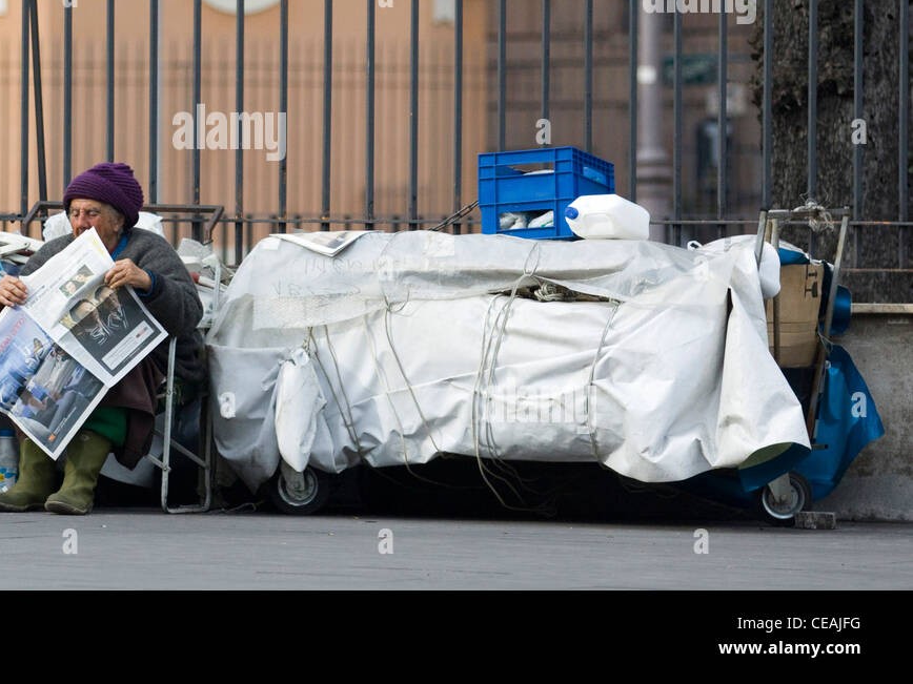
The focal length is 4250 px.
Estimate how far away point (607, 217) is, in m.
16.922
